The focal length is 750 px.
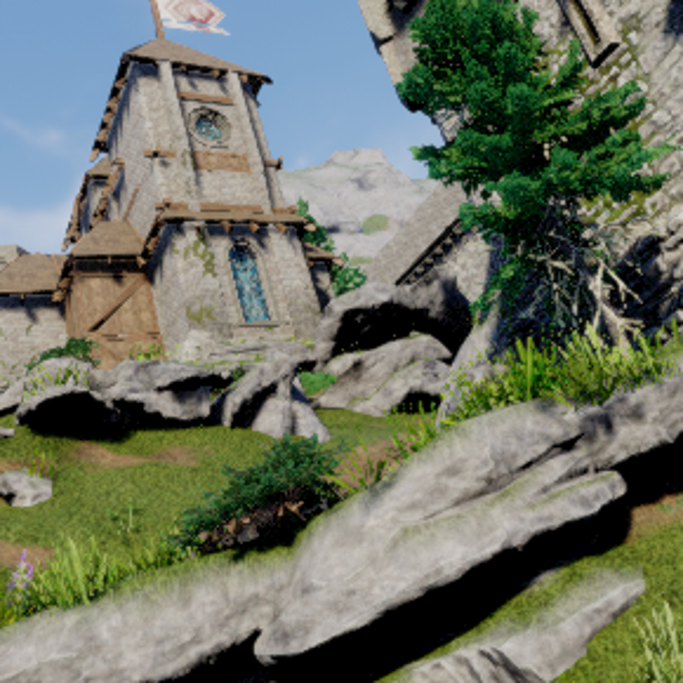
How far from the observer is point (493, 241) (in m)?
19.6

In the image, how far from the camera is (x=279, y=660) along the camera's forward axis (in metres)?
7.48

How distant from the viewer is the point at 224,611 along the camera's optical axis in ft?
25.8

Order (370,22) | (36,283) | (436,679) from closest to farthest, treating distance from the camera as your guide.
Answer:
(436,679), (370,22), (36,283)

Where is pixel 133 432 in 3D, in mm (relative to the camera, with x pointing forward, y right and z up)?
(19246, -5073, -2179)

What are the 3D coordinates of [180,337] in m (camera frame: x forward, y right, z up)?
(31.11, -6.41, 0.24)

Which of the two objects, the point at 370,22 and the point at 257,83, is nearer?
the point at 370,22

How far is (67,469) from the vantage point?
16.7 meters

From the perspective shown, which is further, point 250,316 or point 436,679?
point 250,316

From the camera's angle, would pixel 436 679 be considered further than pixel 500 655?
Yes

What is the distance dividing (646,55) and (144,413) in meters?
14.3

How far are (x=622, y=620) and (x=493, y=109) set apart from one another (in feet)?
28.4

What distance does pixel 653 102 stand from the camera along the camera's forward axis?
49.5ft

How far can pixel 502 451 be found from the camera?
25.2 feet

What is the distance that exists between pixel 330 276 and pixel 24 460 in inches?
1050

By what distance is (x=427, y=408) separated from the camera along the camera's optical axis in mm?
25595

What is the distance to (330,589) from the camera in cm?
734

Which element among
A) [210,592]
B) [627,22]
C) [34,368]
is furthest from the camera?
[34,368]

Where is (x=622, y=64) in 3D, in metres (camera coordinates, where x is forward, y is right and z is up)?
(15.66, 6.16, 6.05)

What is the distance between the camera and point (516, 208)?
1196cm

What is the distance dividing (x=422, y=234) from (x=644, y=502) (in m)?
35.8

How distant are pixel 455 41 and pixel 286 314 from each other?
63.0 ft

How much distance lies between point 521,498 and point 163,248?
2728cm
